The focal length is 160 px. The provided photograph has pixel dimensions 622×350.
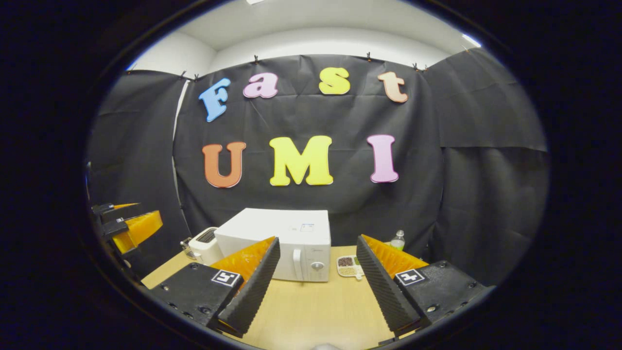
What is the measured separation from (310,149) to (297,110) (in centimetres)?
28.8

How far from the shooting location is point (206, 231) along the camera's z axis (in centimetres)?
57.7

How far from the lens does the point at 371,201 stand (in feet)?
2.85

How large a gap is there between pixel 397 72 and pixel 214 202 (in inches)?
64.85

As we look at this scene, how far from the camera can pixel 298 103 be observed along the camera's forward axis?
0.84 meters

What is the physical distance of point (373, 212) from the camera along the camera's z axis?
87.1cm

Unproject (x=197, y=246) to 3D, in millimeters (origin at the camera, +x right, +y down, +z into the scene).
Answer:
(-467, 305, 435)

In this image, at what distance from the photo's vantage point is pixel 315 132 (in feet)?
2.83

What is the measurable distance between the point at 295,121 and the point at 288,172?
0.34 metres

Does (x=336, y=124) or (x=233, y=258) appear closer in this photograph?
(x=233, y=258)

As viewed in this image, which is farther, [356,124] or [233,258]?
[356,124]

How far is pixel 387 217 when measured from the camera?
0.86 meters

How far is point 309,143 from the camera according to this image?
0.88 metres

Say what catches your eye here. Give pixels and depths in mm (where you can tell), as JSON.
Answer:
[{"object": "wooden table", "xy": [311, 311]}, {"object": "white toaster", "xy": [205, 245], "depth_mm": 445}, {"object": "green drink bottle", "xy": [398, 239], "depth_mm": 502}, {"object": "white microwave oven", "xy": [286, 241], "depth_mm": 442}]

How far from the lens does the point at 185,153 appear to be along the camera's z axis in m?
0.71

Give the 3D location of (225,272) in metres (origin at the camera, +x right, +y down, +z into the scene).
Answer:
(-0.052, 0.062, 0.064)

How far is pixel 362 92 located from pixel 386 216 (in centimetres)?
89.0
